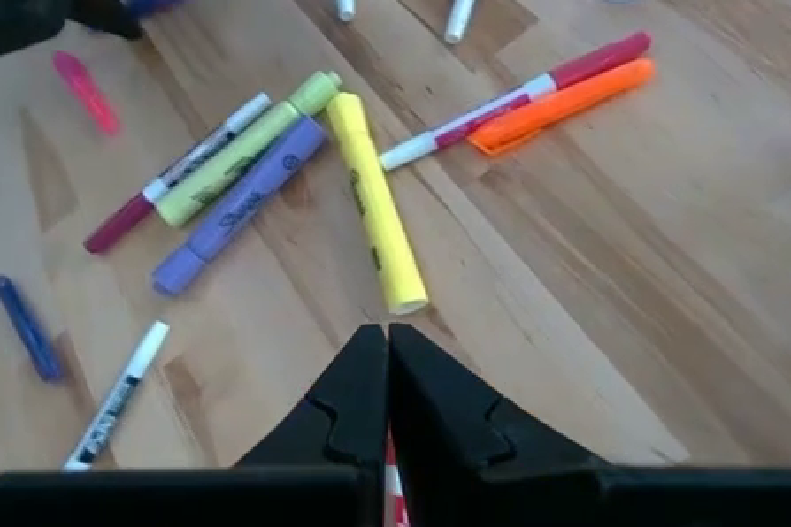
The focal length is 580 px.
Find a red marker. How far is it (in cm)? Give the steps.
Location: (622, 52)
Opposite edges: (383, 163), (650, 37)
Span in pixels = √((650 - 383)² + (163 - 37)²) = 295 px
True span ≈ 13.5 cm
Distance = focal length · true span / span in pixels = 580 · 13.5 / 295 = 26.5 cm
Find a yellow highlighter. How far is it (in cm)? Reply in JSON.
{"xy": [406, 294], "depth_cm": 25.2}
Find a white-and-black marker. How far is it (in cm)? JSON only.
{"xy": [96, 439], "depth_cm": 29.1}
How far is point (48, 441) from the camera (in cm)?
30.8
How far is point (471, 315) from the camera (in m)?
0.256
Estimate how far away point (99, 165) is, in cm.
36.3
